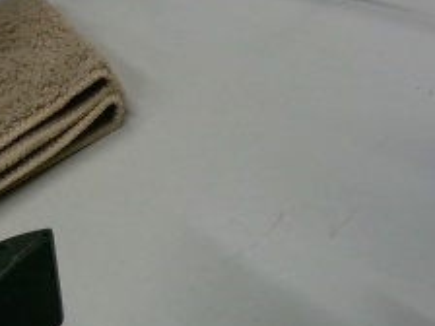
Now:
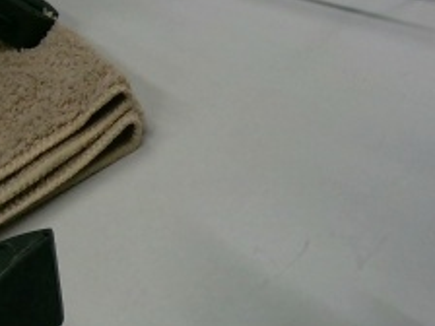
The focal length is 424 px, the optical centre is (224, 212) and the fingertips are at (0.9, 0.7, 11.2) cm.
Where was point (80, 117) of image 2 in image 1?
[59, 99]
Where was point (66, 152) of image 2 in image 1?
[47, 134]
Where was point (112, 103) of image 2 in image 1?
[93, 88]
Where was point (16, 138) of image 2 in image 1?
out of view
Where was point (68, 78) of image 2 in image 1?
[50, 61]
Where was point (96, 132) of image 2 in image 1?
[76, 116]
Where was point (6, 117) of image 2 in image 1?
out of view
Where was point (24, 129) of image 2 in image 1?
[3, 111]
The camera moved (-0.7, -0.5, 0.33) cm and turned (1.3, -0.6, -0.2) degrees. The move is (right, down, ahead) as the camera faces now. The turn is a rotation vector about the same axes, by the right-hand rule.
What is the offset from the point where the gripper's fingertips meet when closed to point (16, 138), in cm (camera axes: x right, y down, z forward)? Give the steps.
Same point in image 1: out of view, so can't triangulate
Depth: about 18.1 cm
Right of the camera = (x - centre x) * depth / focal length = (16 - 224) * 18.1 / 424 = -8.9 cm
Down from the camera = (y - centre y) * depth / focal length = (138 - 212) * 18.1 / 424 = -3.2 cm
From the fingertips = (right, down, depth) - fingertips = (-8.9, -3.2, 18.1) - (0.9, 0.7, 11.2) = (-9.8, -3.9, 6.9) cm
Would closing now pinch that exact spot? no
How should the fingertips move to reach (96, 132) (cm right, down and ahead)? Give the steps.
Same point in image 1: (76, 116)
Lens distortion: small
With the camera's turn undone = (76, 116) rotated by (-1.3, 0.6, 0.2) degrees = (82, 126)
Disparity in x = 82 - 96 = -14 px
Pixels from centre = 82 - 224 = -142 px
Depth = (focal length * move right - pixels from centre * move ahead) / disparity = (424 * (-0.7) - (-142) * 0.33) / (-14) = (-296.8 - (-46.86)) / (-14) = -249.94 / (-14) = 17.9 cm
Right of the camera = (x - centre x) * depth / focal length = (96 - 224) * 17.9 / 424 = -5.4 cm
Down from the camera = (y - centre y) * depth / focal length = (132 - 212) * 17.9 / 424 = -3.4 cm
From the fingertips = (right, down, depth) - fingertips = (-5.4, -3.4, 17.9) - (0.9, 0.7, 11.2) = (-6.3, -4.1, 6.7) cm
Would closing now pinch that exact spot? no
